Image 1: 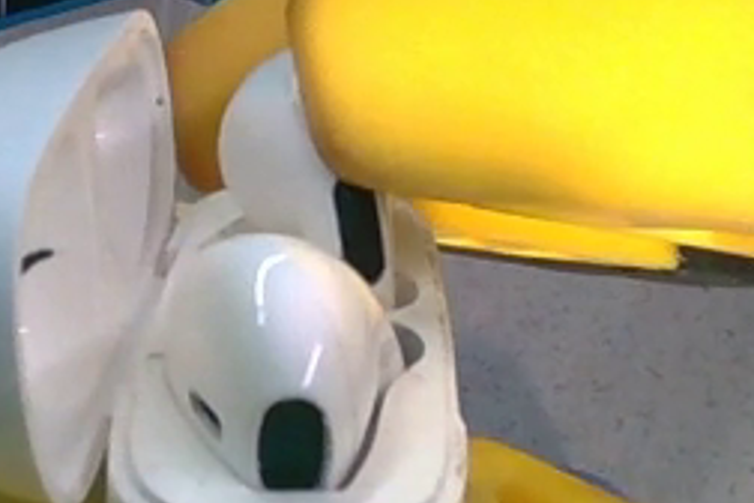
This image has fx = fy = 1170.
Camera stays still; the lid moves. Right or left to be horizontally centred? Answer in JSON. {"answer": "right"}
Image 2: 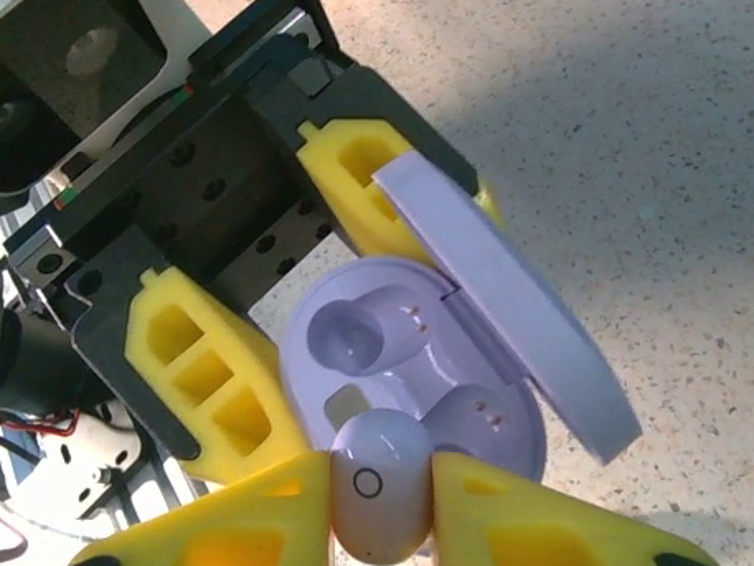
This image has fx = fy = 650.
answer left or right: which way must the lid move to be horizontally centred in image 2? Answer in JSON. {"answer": "left"}
